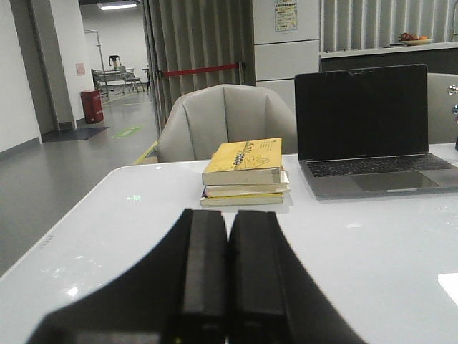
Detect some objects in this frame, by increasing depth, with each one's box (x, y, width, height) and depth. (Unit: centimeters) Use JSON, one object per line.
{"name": "yellow book", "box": [200, 191, 83, 15], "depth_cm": 64.7}
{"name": "yellow book", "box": [203, 138, 79, 47], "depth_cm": 68.5}
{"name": "laptop", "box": [294, 64, 164, 134], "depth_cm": 83.5}
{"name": "gray office chair", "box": [428, 73, 30, 71], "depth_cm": 104.8}
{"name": "gray office chair", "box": [157, 85, 140, 77], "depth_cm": 121.0}

